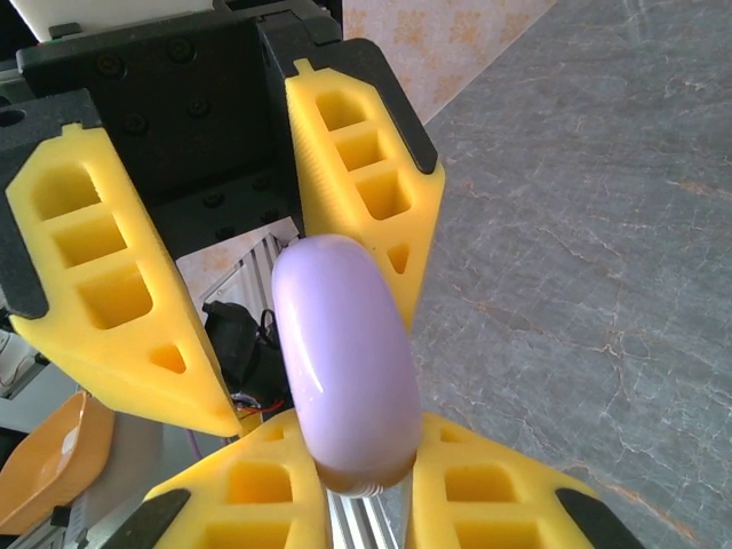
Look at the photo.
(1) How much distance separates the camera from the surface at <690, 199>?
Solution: 15.0 inches, roughly.
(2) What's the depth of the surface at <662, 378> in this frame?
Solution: Maybe 12.8 inches.
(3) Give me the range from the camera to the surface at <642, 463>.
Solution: I'd estimate 12.0 inches.
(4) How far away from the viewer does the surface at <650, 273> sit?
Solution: It's about 14.5 inches away.
